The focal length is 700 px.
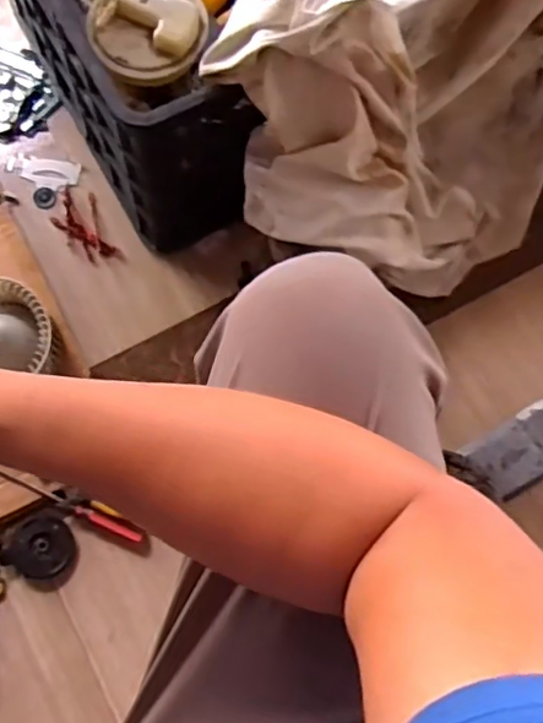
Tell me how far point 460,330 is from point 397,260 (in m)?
0.21

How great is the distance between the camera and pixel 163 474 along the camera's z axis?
31.3 centimetres

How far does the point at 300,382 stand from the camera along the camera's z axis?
39.4 centimetres

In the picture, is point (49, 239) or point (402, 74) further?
point (49, 239)

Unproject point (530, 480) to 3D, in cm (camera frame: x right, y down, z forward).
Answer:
(27.2, 12.8, 78.4)

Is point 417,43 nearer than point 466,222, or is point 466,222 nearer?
point 417,43

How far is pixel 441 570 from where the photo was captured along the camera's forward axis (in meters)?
0.27

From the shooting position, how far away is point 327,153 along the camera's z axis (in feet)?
2.27

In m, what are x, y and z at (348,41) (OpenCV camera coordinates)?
(0.071, -0.306, 0.693)

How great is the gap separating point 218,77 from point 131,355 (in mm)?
356

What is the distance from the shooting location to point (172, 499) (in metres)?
0.31

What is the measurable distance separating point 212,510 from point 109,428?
6.0cm

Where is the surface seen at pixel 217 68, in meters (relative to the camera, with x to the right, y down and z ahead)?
(-0.051, -0.263, 0.635)

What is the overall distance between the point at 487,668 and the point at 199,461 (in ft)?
0.46

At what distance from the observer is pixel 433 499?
1.000 ft

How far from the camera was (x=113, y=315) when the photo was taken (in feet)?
2.85

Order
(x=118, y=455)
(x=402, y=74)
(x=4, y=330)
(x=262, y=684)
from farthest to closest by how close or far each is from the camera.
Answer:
(x=4, y=330)
(x=402, y=74)
(x=262, y=684)
(x=118, y=455)

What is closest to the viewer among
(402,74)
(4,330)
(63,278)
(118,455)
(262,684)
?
(118,455)

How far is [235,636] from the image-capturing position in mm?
403

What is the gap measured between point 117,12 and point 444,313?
1.683ft

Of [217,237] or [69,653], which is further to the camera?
[217,237]

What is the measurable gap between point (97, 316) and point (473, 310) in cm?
47.2

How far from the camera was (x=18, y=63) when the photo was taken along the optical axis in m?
1.00
